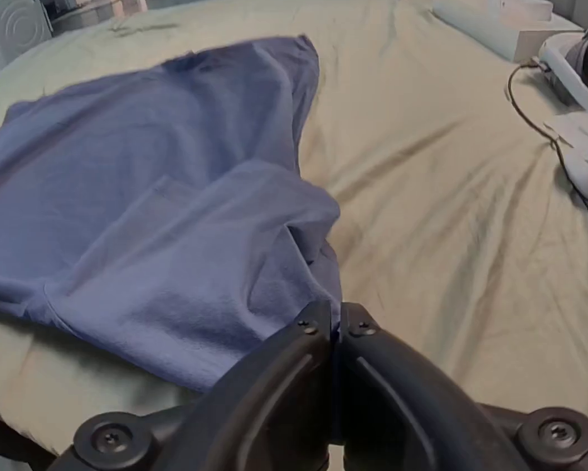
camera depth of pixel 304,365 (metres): 0.08
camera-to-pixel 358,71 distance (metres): 0.38
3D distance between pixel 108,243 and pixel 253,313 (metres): 0.13
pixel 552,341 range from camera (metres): 0.16
